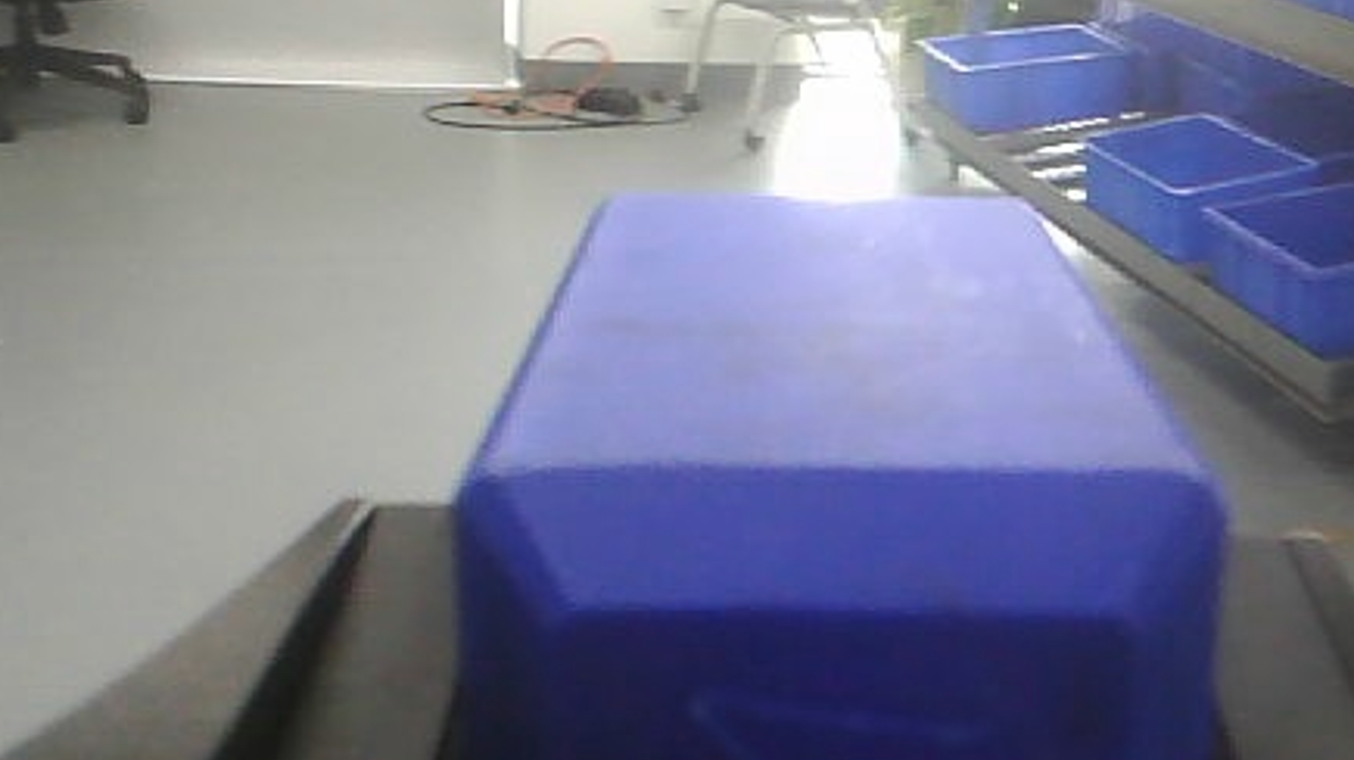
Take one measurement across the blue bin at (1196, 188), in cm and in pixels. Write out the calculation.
Real size ≈ 39.3 cm
Opposite edges: (1087, 188), (1293, 188)
Apparent size = 1293 - 1087 = 206 px
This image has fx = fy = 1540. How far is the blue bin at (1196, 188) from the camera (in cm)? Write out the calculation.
Distance from the camera = focal length * real size / apparent size = 1540 * 39.3 / 206 = 293.8 cm
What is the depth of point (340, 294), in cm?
294.1
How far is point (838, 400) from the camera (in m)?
0.088
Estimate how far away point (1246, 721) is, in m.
0.085
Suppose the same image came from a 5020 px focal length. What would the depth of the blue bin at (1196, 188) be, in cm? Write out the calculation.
Distance from the camera = focal length * real size / apparent size = 5020 * 39.3 / 206 = 957.7 cm
